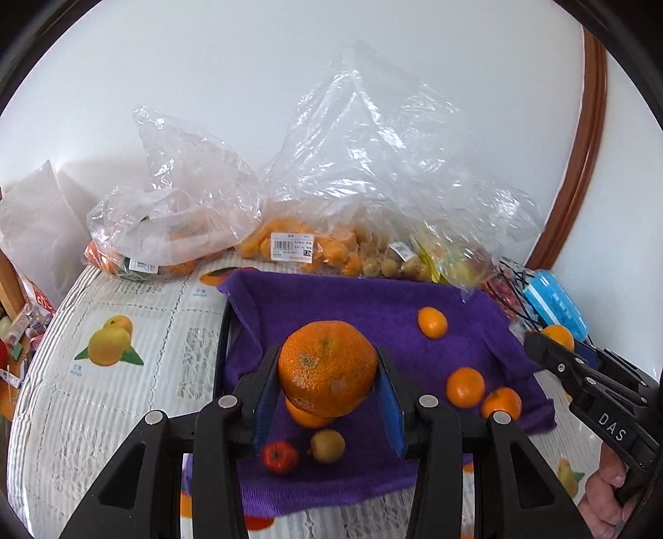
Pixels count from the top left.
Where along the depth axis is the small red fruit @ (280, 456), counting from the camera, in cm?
Maybe 13.7 cm.
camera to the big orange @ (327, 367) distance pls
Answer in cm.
Around 9.2 cm.
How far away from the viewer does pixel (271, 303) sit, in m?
Maybe 0.260 m.
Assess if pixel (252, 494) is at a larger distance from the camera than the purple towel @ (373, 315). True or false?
False.
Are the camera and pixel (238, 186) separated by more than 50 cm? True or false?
False.
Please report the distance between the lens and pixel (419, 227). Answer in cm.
Looks like 30.1 cm.
